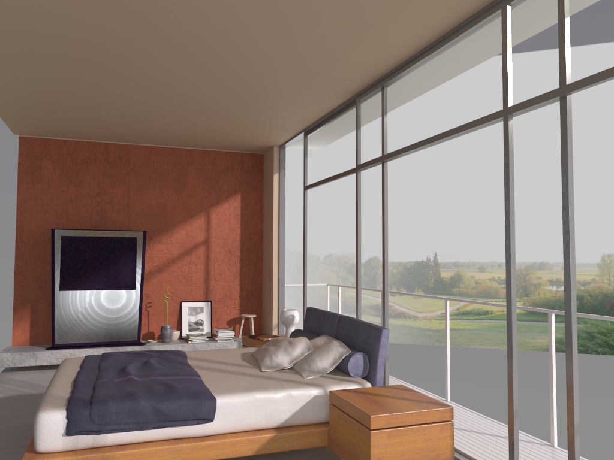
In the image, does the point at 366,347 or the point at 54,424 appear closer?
the point at 54,424

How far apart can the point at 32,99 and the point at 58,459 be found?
160 inches

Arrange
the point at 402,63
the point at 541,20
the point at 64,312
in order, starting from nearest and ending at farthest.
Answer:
the point at 541,20 < the point at 402,63 < the point at 64,312

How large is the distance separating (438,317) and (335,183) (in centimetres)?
777

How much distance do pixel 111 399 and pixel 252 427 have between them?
92cm

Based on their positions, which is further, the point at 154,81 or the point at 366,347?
the point at 154,81

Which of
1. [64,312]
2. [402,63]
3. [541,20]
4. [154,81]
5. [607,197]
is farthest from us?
[607,197]

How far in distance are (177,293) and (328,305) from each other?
2285 millimetres

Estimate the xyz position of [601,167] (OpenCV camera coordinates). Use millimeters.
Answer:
(11953, -2547, 21612)

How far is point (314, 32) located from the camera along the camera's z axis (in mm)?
3975

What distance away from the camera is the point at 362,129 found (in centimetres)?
2507

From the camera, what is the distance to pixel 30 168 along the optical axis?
737cm

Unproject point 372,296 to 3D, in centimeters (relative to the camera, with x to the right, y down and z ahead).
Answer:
(300, 308, 2450)

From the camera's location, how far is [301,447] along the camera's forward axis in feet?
11.7

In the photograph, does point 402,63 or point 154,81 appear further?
point 154,81

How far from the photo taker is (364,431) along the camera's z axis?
311cm

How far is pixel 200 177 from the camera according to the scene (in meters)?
8.16

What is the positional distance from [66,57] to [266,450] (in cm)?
355

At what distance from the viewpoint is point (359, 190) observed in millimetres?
5420

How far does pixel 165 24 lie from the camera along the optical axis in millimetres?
3862

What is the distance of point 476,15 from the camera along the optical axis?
12.0ft

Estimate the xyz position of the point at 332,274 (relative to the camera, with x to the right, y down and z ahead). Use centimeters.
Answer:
(121, 212, 2519)

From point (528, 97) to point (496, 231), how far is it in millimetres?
5851
